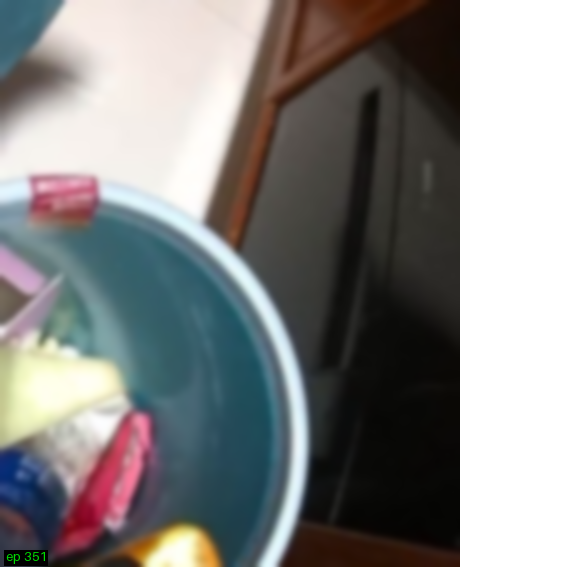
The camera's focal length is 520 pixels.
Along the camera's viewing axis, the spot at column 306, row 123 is 693 millimeters out.
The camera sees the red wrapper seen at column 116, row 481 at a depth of 344 millimeters.
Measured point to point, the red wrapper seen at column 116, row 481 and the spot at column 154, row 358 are 94 millimeters apart.
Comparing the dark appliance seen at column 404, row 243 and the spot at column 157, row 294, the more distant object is the dark appliance seen at column 404, row 243.
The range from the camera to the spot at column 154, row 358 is 344 millimeters.
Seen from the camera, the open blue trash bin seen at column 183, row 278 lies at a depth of 277 millimeters.
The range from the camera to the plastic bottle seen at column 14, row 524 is 227 millimeters.
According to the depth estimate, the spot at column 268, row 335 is 263 millimeters from the camera.
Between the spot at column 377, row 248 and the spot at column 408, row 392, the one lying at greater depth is the spot at column 377, row 248.
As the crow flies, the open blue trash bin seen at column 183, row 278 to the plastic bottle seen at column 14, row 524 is 157 millimeters.
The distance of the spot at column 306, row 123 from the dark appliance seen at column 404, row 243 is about 327 millimeters.
